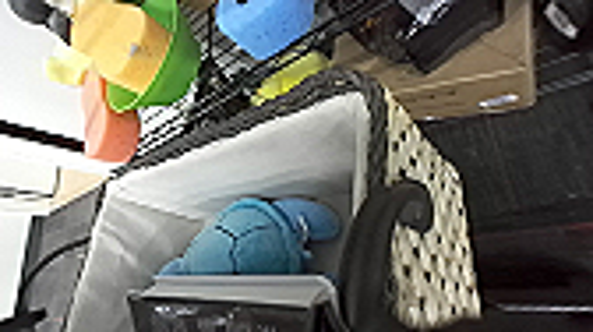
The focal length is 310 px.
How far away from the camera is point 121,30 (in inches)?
17.67

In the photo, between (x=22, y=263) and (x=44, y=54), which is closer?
(x=44, y=54)

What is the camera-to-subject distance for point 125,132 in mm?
557

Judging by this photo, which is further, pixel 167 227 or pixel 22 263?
pixel 22 263

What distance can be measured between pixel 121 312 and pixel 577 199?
0.83m

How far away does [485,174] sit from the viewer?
0.72 m

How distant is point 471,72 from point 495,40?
55mm

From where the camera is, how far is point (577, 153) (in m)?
0.63

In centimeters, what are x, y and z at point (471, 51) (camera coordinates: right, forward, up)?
(28.2, 47.2, 18.1)

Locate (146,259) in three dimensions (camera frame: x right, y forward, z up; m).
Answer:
(-0.185, 0.403, -0.119)

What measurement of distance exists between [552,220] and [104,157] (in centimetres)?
89.7

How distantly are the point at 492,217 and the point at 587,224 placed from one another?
15.7 centimetres

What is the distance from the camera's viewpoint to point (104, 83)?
596 millimetres

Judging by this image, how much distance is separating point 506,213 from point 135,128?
794mm

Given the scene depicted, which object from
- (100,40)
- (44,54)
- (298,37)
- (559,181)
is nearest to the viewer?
(298,37)

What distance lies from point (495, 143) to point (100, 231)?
809 mm

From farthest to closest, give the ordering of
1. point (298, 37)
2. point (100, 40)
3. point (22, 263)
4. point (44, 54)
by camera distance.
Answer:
point (22, 263) → point (44, 54) → point (100, 40) → point (298, 37)

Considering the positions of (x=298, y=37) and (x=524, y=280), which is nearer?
(x=298, y=37)

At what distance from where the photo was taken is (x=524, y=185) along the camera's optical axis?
67.3 cm

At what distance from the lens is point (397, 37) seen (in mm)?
470

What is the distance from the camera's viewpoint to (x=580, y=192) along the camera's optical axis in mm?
614

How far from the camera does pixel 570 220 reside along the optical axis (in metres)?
0.62

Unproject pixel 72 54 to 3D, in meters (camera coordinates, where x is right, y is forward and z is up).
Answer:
(-0.458, 0.651, 0.242)
